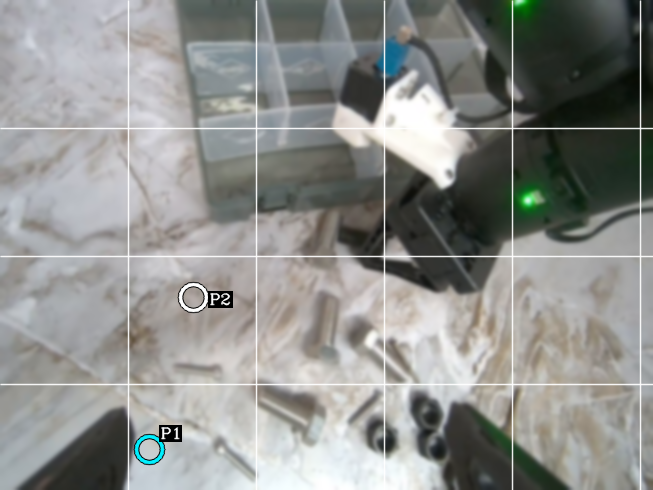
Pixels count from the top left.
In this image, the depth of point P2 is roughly 24.8 centimeters.
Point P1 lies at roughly 21.2 centimeters from the camera.
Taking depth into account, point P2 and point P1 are 10.2 centimeters apart.
